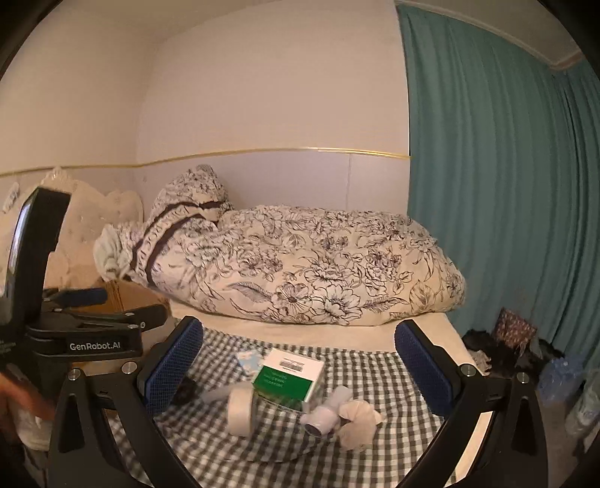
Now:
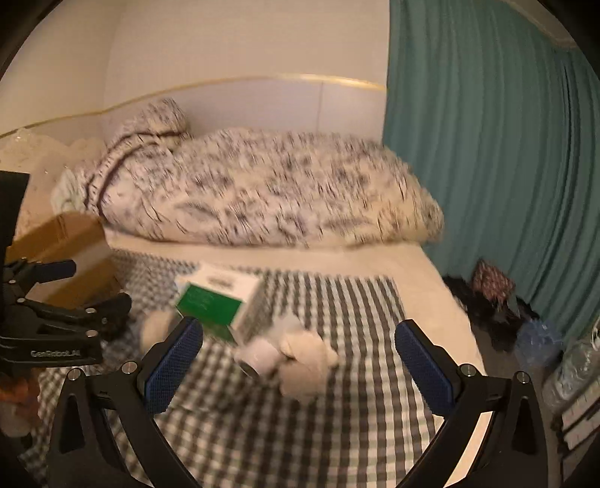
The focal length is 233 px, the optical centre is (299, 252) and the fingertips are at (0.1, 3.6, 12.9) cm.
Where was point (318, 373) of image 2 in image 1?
[368, 429]
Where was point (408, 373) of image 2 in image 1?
[434, 425]
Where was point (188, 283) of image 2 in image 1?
[261, 366]
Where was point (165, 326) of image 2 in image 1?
[249, 400]
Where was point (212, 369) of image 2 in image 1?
[281, 430]
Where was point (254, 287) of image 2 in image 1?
[320, 370]
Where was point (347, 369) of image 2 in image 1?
[387, 426]
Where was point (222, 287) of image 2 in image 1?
[293, 370]
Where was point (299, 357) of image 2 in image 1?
[353, 419]
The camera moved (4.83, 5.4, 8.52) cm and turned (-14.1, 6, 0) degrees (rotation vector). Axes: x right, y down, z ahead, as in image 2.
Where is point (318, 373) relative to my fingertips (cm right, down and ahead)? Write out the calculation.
In image 1: (368, 429)
Lens distortion: too large to triangulate
Depth ≈ 21.2 cm
Right of the camera ≈ 2.0 cm
Down from the camera ≈ 12.2 cm
From the fingertips = (right, down, depth) − fingertips = (2.0, 12.2, 21.2) − (0.1, 3.6, 12.9) = (1.9, 8.6, 8.3) cm
Would the fingertips close on that exact spot? no
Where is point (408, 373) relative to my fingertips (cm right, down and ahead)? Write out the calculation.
In image 1: (434, 425)
Lens distortion: too large to triangulate
Depth ≈ 23.6 cm
Right of the camera ≈ 13.4 cm
Down from the camera ≈ 15.0 cm
From the fingertips = (right, down, depth) − fingertips = (13.4, 15.0, 23.6) − (0.1, 3.6, 12.9) = (13.3, 11.4, 10.7) cm
Would the fingertips close on that exact spot? no
